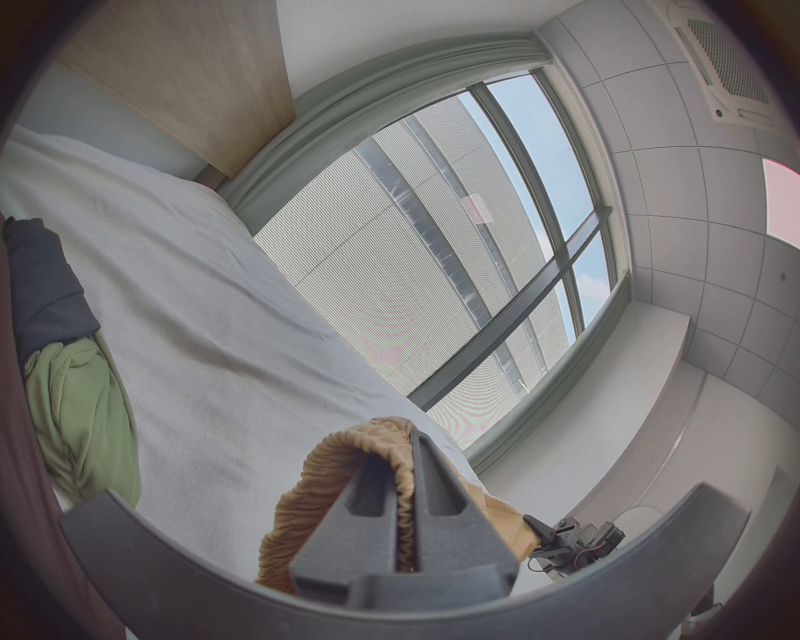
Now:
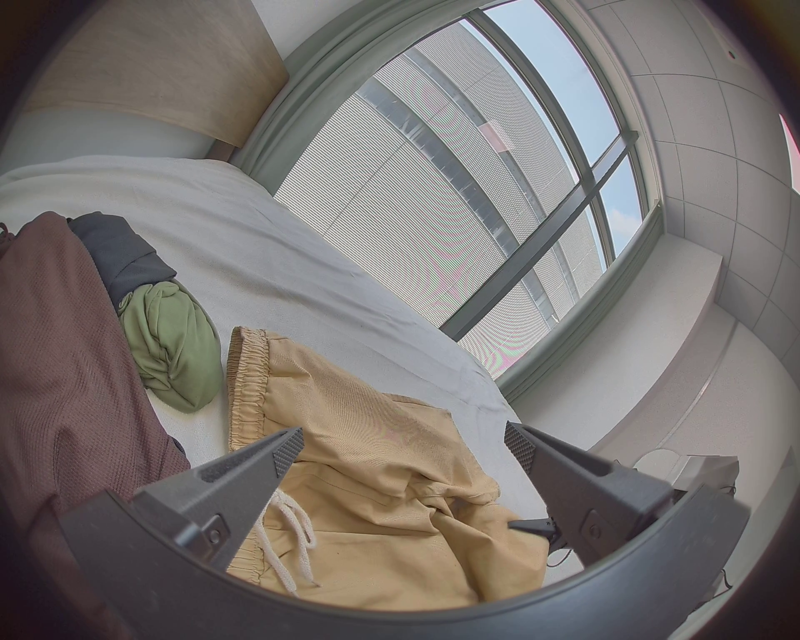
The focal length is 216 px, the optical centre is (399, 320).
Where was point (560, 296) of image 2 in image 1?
[529, 365]
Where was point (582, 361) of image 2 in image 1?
[551, 428]
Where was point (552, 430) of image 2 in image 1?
[521, 500]
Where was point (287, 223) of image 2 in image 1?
[259, 270]
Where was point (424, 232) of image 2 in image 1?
[400, 297]
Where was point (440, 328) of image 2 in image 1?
[409, 396]
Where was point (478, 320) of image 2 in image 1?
[448, 389]
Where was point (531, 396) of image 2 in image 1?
[501, 467]
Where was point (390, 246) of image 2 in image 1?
[364, 307]
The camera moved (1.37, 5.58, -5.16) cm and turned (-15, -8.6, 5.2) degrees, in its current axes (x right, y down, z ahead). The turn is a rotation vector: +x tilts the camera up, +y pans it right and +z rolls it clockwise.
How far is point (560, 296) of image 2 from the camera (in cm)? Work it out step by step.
In image 1: (529, 365)
Lens distortion: too large to triangulate
Depth by eye ≈ 154.1 cm
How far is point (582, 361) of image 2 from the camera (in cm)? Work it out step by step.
In image 1: (551, 428)
Lens distortion: too large to triangulate
Depth by eye ≈ 160.1 cm
